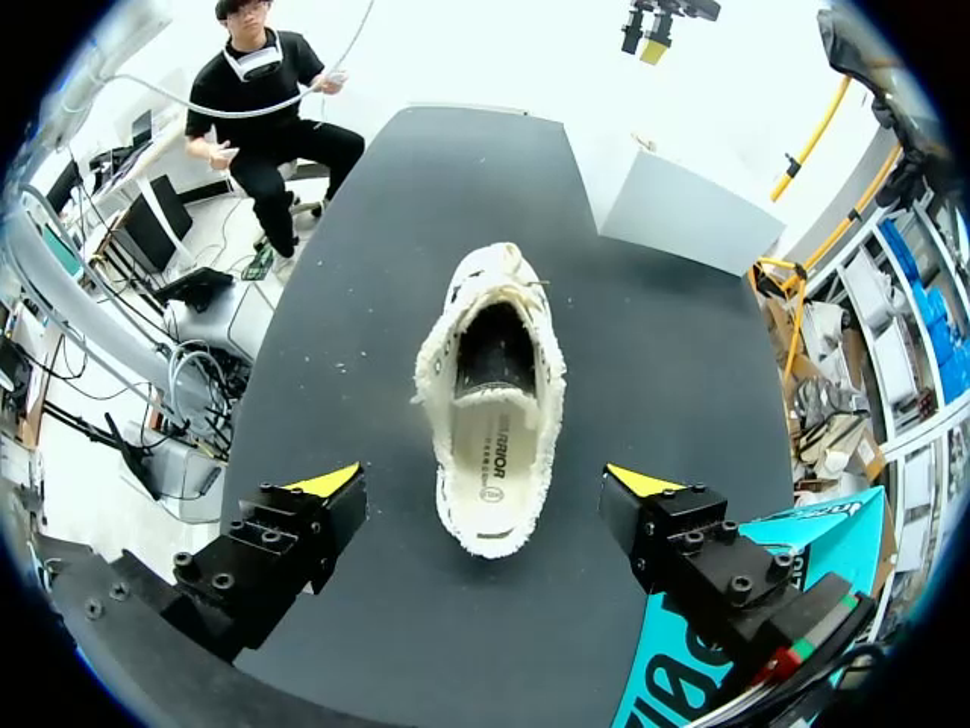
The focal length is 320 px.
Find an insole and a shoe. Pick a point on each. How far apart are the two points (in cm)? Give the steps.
Insole: at (493, 440), depth ≈ 22.6 cm
Shoe: at (490, 370), depth ≈ 20.5 cm
Gap across the image ≈ 5.1 cm
Depth gap = 22.6 - 20.5 = 2.1 cm
Total distance = √(gap across the image² + depth gap²) = √(5.1² + 2.1²) = 5.5 cm
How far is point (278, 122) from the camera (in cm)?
73.6
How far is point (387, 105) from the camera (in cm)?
121.9
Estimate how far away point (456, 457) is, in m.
0.21
